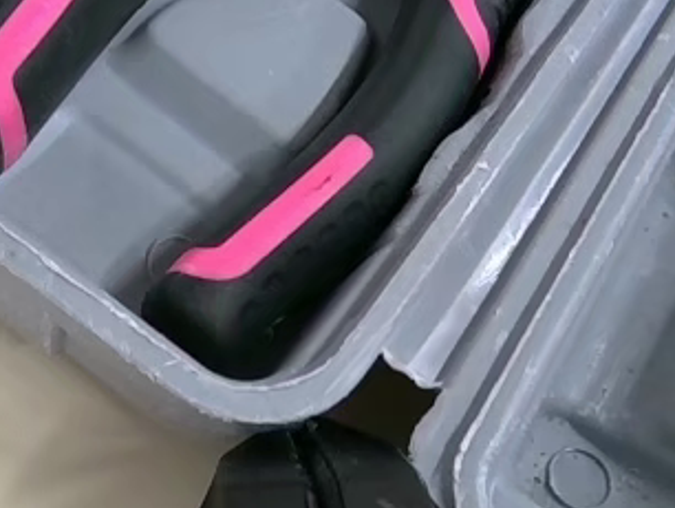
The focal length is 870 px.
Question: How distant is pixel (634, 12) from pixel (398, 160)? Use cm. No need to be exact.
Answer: That's roughly 4cm.

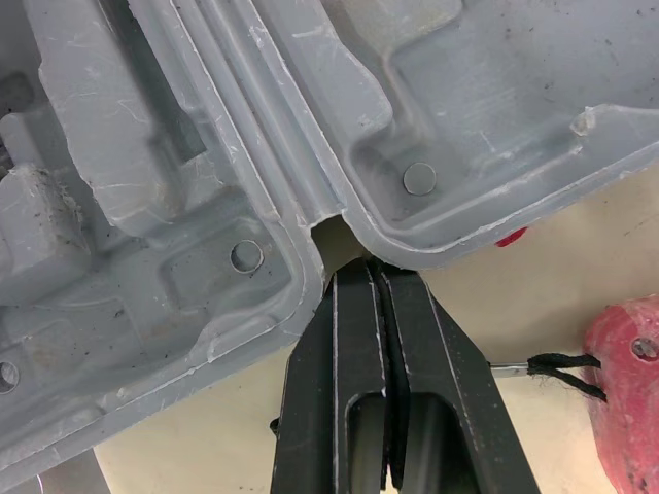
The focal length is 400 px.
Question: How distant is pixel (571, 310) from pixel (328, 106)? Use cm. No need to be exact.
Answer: That's roughly 8cm.

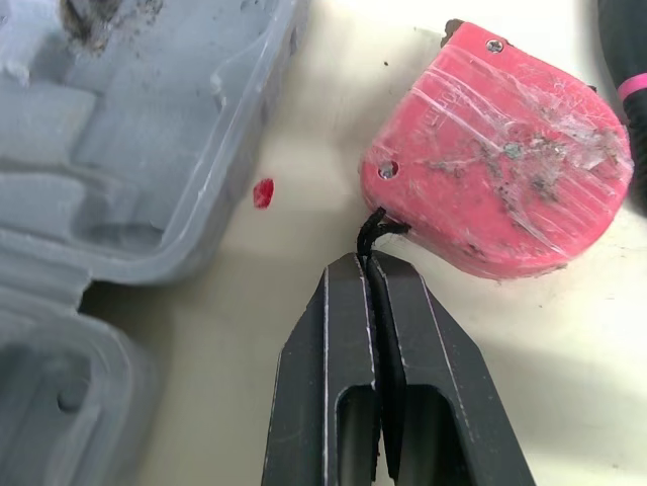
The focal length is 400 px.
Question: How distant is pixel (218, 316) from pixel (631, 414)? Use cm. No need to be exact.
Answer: That's roughly 10cm.

